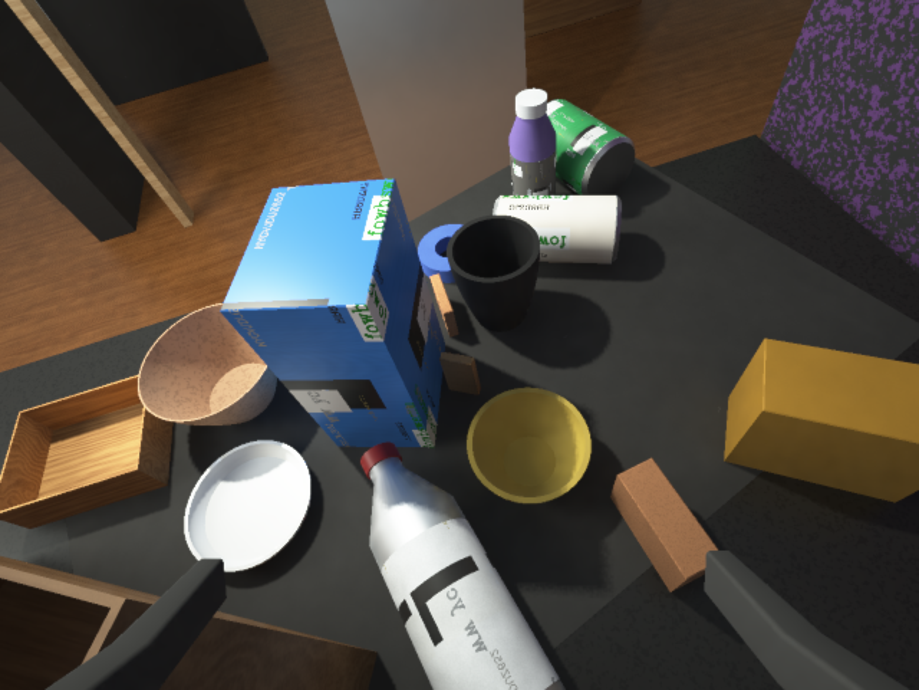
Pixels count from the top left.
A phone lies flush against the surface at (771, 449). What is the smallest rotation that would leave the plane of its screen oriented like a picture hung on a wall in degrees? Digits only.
0

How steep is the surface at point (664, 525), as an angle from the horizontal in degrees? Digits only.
1

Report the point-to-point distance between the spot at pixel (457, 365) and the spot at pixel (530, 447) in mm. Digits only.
91

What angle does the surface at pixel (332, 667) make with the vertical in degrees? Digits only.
0

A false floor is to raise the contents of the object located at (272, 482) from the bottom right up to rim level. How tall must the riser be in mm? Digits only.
13

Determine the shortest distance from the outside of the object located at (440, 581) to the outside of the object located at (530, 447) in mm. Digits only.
23

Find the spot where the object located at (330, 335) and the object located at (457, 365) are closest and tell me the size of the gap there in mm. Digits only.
8

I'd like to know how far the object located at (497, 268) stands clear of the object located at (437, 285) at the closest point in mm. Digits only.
13

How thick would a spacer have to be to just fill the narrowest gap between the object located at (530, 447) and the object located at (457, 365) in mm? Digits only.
30

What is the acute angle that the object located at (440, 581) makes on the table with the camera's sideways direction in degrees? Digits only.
60

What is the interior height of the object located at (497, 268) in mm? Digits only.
81

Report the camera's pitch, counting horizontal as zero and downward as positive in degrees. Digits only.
55

